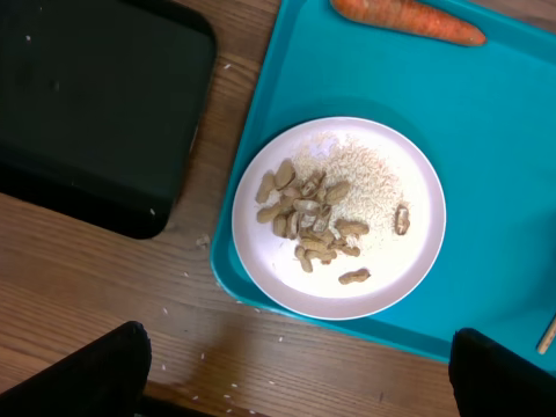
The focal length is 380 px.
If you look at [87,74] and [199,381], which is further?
[199,381]

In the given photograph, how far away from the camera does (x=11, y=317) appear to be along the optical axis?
1.315ft

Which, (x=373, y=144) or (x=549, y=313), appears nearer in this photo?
(x=373, y=144)

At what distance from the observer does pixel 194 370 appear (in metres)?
0.405

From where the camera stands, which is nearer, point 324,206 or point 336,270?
point 324,206

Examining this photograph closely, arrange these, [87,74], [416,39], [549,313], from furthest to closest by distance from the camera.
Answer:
[549,313] → [87,74] → [416,39]

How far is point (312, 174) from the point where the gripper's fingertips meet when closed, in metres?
0.242

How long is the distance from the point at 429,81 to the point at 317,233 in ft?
0.524

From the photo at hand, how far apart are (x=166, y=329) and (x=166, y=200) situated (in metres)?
0.138

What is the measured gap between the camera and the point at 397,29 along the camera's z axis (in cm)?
28.6

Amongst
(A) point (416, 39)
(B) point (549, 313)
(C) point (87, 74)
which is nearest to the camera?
(A) point (416, 39)

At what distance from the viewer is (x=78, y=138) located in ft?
1.120

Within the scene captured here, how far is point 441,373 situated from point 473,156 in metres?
0.230

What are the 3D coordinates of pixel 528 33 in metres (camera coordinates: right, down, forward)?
(0.198, -0.138, 0.282)

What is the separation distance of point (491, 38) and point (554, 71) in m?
0.062

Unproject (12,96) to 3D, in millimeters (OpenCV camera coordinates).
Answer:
(-228, -96, 336)

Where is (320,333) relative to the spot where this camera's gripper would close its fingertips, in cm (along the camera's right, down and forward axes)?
(3.9, 9.3, 28.7)

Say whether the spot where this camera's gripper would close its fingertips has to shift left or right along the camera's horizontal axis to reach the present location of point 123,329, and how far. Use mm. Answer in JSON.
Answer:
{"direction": "left", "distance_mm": 41}

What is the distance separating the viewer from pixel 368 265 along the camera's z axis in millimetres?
350

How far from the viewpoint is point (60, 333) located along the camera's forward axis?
402 millimetres

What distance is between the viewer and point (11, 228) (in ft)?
1.225

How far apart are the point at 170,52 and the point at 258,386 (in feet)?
1.114

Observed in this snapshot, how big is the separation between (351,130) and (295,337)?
21.5 cm

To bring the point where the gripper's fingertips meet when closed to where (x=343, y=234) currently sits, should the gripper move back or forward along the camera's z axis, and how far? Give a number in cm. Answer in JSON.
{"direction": "forward", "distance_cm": 23.5}

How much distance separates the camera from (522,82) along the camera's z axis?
0.991ft

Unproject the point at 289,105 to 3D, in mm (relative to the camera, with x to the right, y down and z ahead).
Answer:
(10, -87, 321)

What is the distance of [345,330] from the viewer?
0.365 metres
